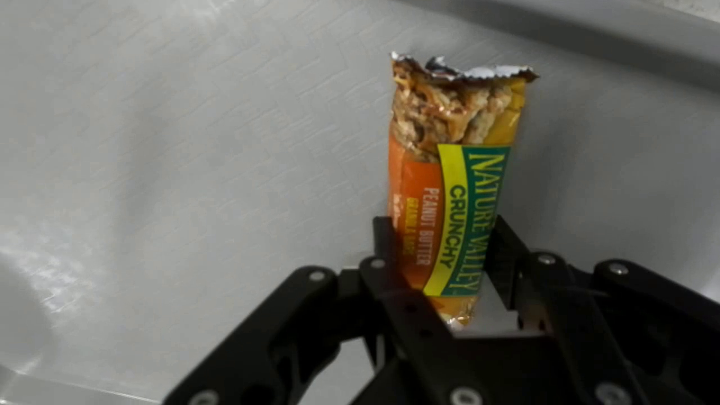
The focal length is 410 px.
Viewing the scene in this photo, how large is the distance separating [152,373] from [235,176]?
15.5cm

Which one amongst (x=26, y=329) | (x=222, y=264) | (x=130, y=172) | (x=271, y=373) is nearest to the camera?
(x=271, y=373)

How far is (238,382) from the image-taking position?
0.264 feet

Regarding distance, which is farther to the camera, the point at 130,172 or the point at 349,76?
the point at 130,172

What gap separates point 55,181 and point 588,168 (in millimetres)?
236

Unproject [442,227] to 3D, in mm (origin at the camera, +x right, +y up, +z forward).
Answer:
(28, -11, 146)

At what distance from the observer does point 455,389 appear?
71 millimetres

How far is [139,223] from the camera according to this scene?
197 millimetres

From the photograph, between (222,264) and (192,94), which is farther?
(222,264)

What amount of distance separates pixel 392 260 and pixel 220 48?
10.3cm

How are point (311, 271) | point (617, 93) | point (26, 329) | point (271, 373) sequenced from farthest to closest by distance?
point (26, 329) → point (617, 93) → point (311, 271) → point (271, 373)

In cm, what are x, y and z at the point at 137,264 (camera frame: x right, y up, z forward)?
(-11.6, -3.4, 21.0)

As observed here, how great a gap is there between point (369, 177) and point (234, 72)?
0.226 feet

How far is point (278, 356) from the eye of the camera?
93 millimetres

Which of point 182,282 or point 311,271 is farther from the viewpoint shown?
point 182,282

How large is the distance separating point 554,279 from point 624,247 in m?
0.104

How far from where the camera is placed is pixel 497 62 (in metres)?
0.152

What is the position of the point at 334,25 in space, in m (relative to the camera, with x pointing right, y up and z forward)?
(-0.010, 0.063, 0.149)

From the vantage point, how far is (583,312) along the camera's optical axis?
92 mm

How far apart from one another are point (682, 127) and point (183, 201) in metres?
0.212

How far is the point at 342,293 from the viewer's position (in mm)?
120

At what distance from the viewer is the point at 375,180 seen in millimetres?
179

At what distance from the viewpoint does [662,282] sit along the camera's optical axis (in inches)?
4.41
